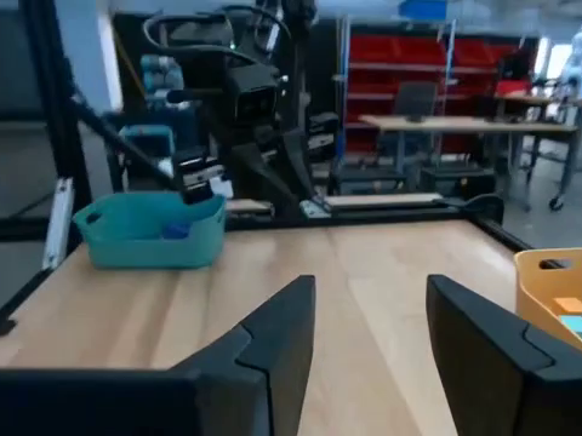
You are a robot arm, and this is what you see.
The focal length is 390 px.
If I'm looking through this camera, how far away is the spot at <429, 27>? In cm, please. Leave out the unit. 359.5
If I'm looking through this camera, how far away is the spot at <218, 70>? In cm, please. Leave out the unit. 41.5
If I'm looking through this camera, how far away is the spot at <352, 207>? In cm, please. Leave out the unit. 81.2
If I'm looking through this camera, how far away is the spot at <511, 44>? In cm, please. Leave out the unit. 371.5
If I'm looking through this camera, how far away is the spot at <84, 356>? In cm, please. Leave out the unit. 42.7
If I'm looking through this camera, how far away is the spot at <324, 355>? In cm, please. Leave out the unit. 41.3
